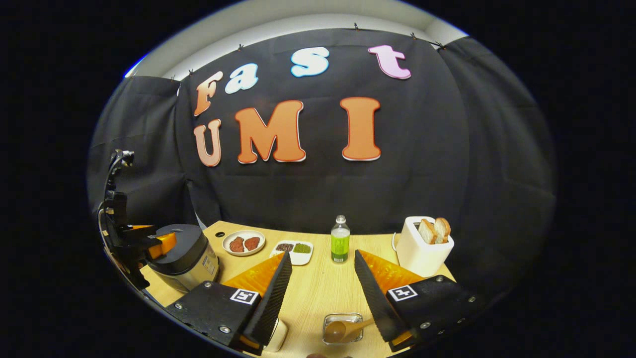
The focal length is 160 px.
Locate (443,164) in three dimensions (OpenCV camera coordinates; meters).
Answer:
(0.582, -0.097, 0.576)

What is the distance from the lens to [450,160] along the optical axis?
0.561 m

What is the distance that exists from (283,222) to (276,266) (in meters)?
0.729

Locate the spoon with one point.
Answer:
[340,330]

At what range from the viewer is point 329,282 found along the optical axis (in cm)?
41.5

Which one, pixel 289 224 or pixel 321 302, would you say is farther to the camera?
pixel 289 224

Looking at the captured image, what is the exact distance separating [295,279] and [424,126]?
2.808 feet

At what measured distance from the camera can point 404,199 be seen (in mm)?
655

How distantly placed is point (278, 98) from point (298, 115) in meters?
0.152

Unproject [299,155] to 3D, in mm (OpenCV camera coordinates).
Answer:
(-85, -138, 698)

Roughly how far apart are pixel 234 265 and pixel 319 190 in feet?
1.724

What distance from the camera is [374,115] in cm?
60.0

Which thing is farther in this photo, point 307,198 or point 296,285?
point 307,198

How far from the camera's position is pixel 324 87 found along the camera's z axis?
60.1 cm

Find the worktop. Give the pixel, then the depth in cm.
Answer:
(318, 294), 36.3 cm

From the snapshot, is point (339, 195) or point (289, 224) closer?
point (339, 195)

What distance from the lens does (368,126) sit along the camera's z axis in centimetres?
61.5

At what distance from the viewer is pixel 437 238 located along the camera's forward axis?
0.352 m

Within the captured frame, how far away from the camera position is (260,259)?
0.537 m
